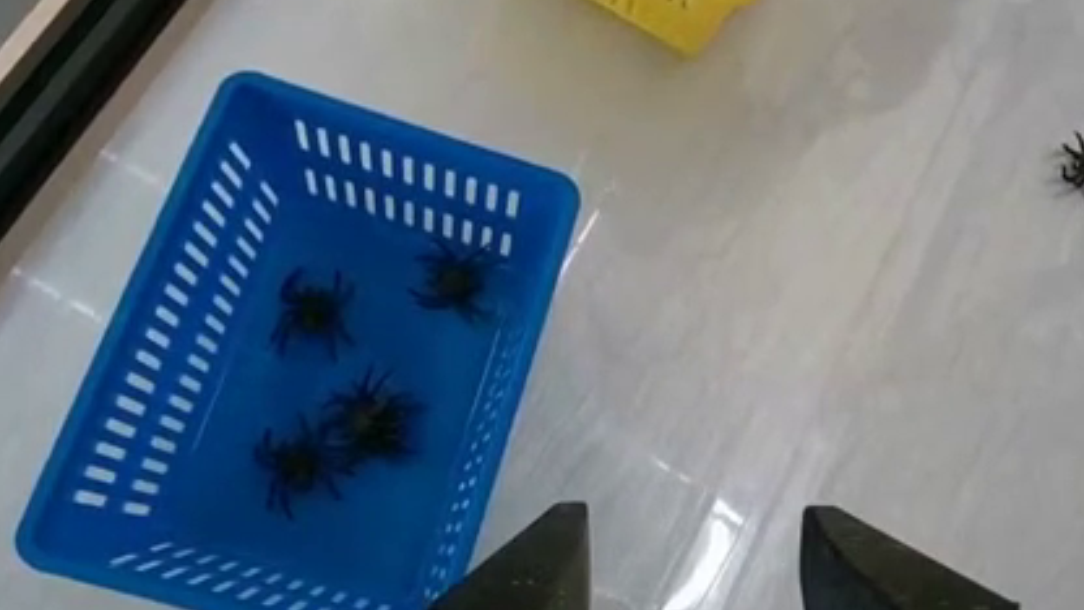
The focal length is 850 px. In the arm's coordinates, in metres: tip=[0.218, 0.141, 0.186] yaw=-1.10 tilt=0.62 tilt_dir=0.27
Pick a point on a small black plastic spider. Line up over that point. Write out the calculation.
Small black plastic spider: pixel (311, 306)
Spot straight below the gripper: (579, 588)
Error right in the picture ≈ -0.096 m
Error up in the picture ≈ 0.096 m
Picture right, in the arm's axes = (cos(yaw), sin(yaw)) = (cos(-1.10), sin(-1.10)) = (0.454, -0.891)
Picture up, in the arm's axes = (-sin(yaw), cos(yaw)) = (0.891, 0.454)
Move = error right × picture right + error up × picture up = -0.096 × (0.454, -0.891) + 0.096 × (0.891, 0.454) = (0.042, 0.129) m
New position = tip + move = (0.218, 0.141) + (0.042, 0.129) = (0.260, 0.270) m
Length of the move = √(0.042² + 0.129²) = 0.136 m
Lined up already (within 0.02 m)? 0.136 ≥ 0.02, so no
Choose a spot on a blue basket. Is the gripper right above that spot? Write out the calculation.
Blue basket: pixel (321, 188)
Spot straight below the gripper: (579, 588)
Error right in the picture ≈ -0.093 m
Error up in the picture ≈ 0.133 m
Picture right, in the arm's axes = (cos(yaw), sin(yaw)) = (cos(-1.10), sin(-1.10)) = (0.454, -0.891)
Picture up, in the arm's axes = (-sin(yaw), cos(yaw)) = (0.891, 0.454)
Move = error right × picture right + error up × picture up = -0.093 × (0.454, -0.891) + 0.133 × (0.891, 0.454) = (0.076, 0.143) m
New position = tip + move = (0.218, 0.141) + (0.076, 0.143) = (0.294, 0.284) m
Length of the move = √(0.076² + 0.143²) = 0.162 m
Lined up (within 0.02 m)? 0.162 ≥ 0.02, so no
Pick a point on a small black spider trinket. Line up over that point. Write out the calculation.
Small black spider trinket: pixel (454, 272)
Spot straight below the gripper: (579, 588)
Error right in the picture ≈ -0.047 m
Error up in the picture ≈ 0.110 m
Picture right, in the arm's axes = (cos(yaw), sin(yaw)) = (cos(-1.10), sin(-1.10)) = (0.454, -0.891)
Picture up, in the arm's axes = (-sin(yaw), cos(yaw)) = (0.891, 0.454)
Move = error right × picture right + error up × picture up = -0.047 × (0.454, -0.891) + 0.110 × (0.891, 0.454) = (0.077, 0.092) m
New position = tip + move = (0.218, 0.141) + (0.077, 0.092) = (0.295, 0.233) m
Length of the move = √(0.077² + 0.092²) = 0.120 m
Lined up already (within 0.02 m)? 0.120 ≥ 0.02, so no
